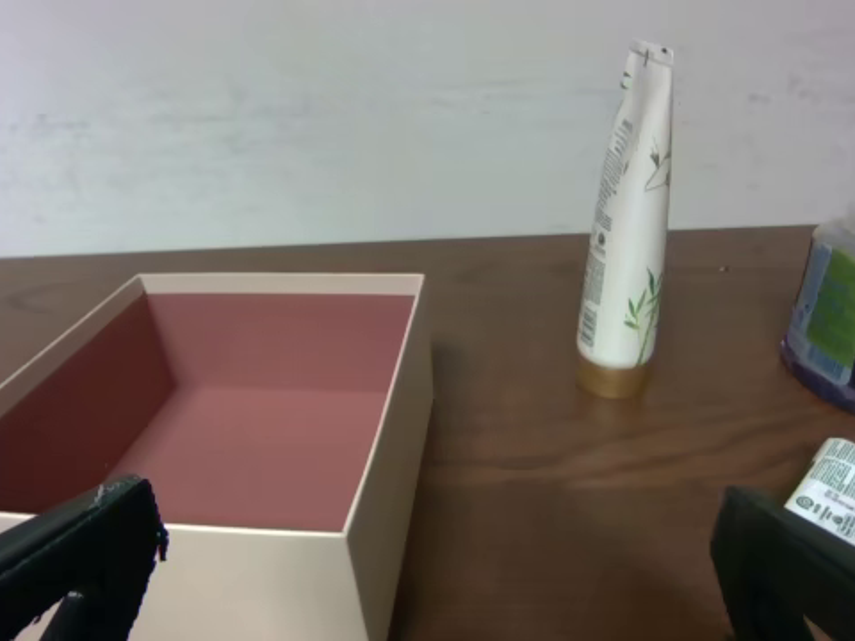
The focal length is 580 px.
The white bottle at pixel (629, 230) is approximately 0.038 m in width.
The photo places the white bottle at pixel (629, 230) at a depth of 0.317 m.
The estimate for the length of the white bottle at pixel (629, 230) is 0.205 m.
